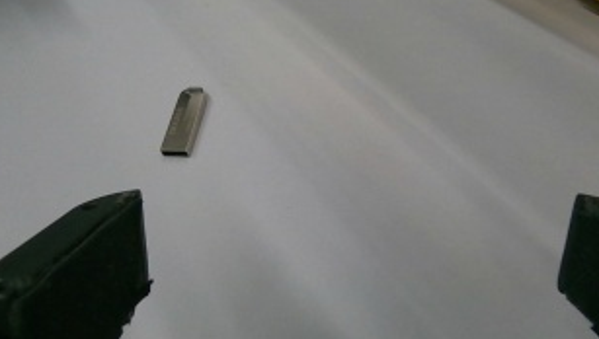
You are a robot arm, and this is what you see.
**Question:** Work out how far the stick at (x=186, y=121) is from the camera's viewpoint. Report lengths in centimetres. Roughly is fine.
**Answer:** 19 cm

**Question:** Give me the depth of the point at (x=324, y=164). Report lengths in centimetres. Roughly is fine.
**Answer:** 17 cm

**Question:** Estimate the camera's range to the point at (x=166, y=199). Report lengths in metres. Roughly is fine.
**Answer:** 0.17 m

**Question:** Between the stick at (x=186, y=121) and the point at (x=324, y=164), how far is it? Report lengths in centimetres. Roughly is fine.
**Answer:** 7 cm

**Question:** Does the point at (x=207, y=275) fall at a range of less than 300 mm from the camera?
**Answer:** Yep

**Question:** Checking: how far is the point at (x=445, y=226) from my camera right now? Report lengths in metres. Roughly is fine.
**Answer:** 0.15 m

